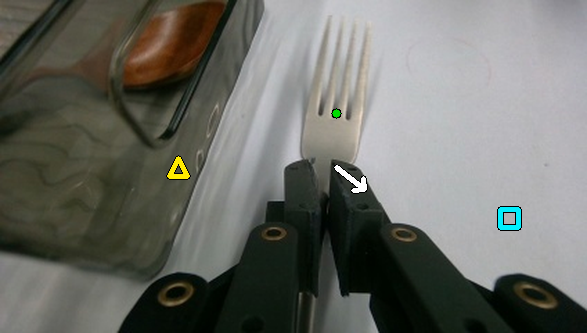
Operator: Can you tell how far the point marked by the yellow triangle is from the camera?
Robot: about 4.0 inches
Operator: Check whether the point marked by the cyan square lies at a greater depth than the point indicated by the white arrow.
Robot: yes
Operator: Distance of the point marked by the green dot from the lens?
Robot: about 4.9 inches
